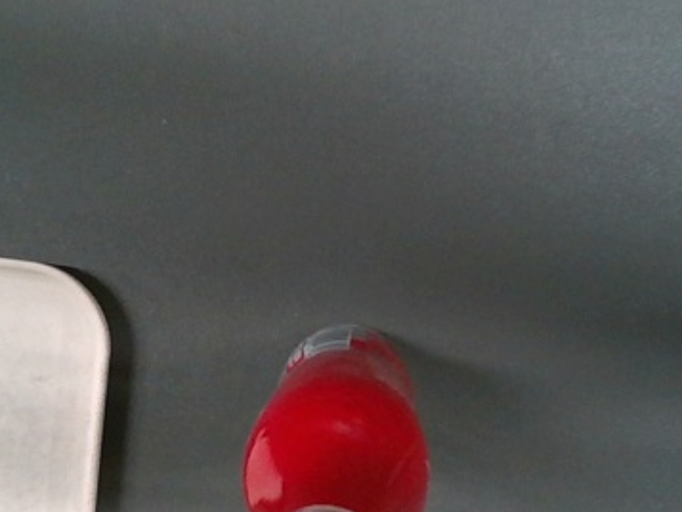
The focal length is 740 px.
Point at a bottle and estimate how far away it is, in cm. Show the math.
Position in the image: (339, 457)
Edges: (250, 511), (423, 506)
Size in pixels = √((423 − 250)² + (511 − 506)²) = 173 px
True size ≈ 4.3 cm
Distance = focal length × true size ÷ size in pixels = 740 × 4.3 ÷ 173 = 18.4 cm
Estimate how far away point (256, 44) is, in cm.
29.2
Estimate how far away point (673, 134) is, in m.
0.293
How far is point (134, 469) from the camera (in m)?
0.311
